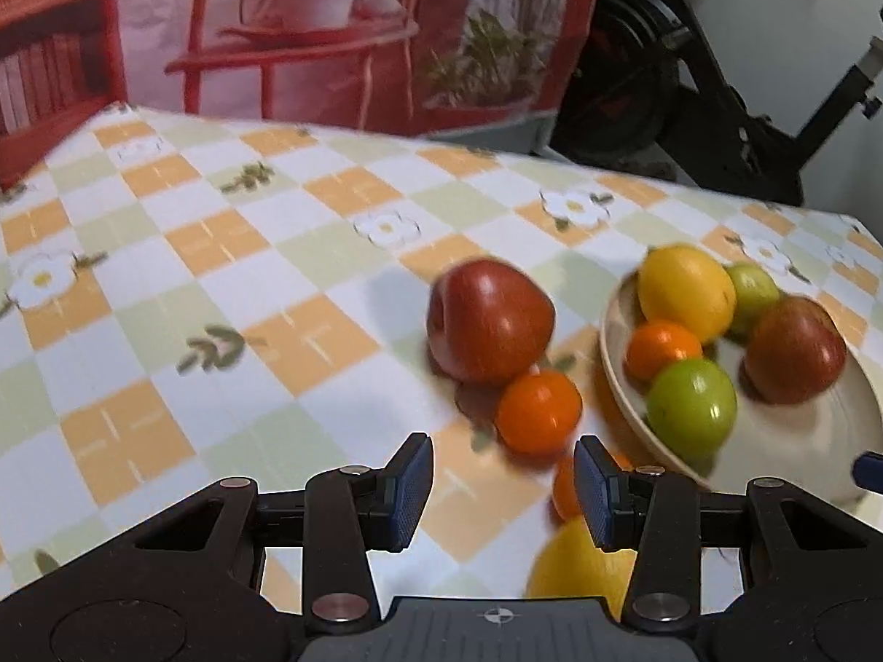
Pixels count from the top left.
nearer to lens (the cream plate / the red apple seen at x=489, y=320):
the red apple
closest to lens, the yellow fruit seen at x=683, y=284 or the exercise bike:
the yellow fruit
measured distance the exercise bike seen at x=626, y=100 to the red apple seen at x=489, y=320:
1234 millimetres
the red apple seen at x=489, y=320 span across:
60 millimetres
